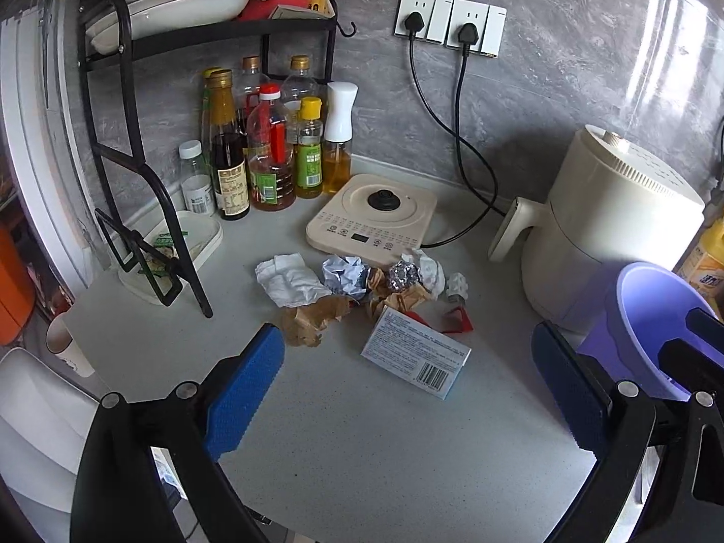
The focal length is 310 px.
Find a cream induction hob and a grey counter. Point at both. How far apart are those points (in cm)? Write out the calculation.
Cream induction hob: at (373, 212), depth ~ 51.7 cm
Grey counter: at (386, 461), depth ~ 25.0 cm
Gap across the image ~ 26.4 cm
Depth gap = 51.7 - 25.0 = 26.7 cm
Straight-line distance = sqrt(gap across the image**2 + depth gap**2) = sqrt(26.4**2 + 26.7**2) = 37.5 cm
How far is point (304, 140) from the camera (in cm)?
49.9
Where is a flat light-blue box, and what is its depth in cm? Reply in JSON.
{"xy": [416, 352], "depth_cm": 32.0}
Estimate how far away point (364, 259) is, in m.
0.43
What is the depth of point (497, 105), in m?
0.48
